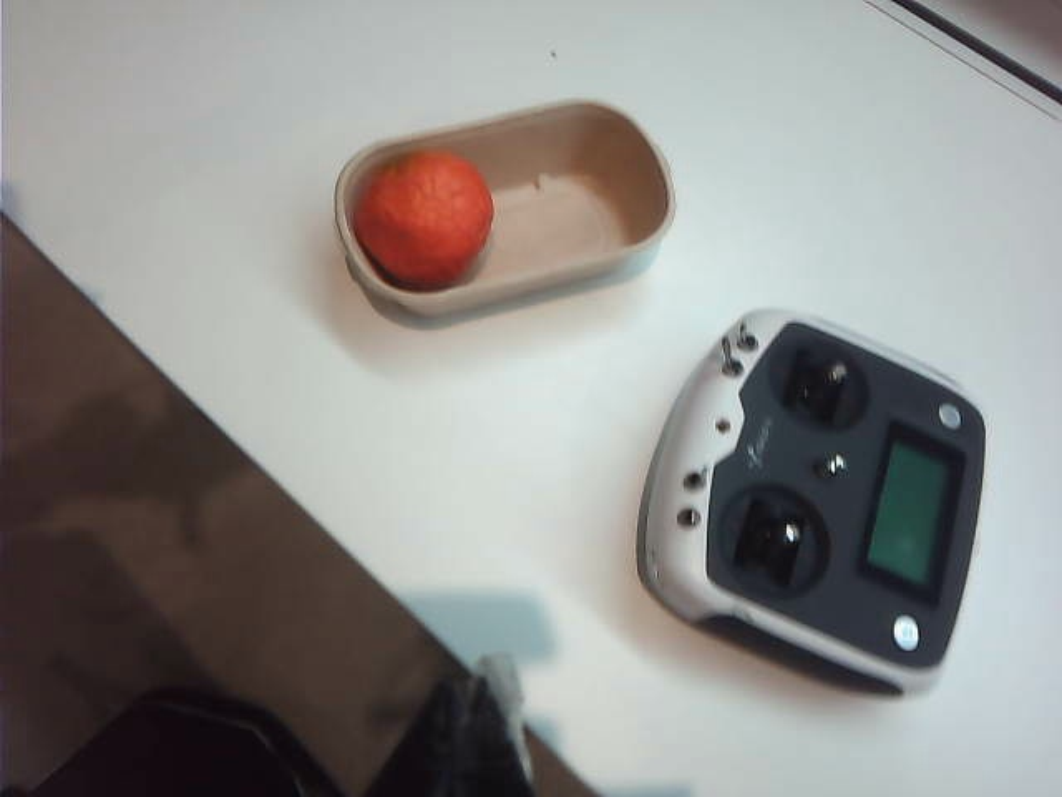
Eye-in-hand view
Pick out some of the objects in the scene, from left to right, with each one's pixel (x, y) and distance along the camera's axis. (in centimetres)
1. beige oval tray: [579, 190]; 48.7 cm
2. white black remote controller: [813, 485]; 36.1 cm

